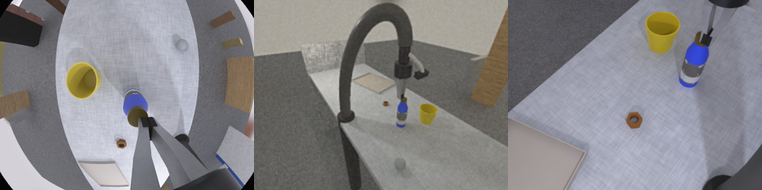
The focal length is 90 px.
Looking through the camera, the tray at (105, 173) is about 0.359 m away.
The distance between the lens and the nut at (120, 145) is 0.307 m.
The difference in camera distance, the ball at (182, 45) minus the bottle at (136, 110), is 0.082 m.
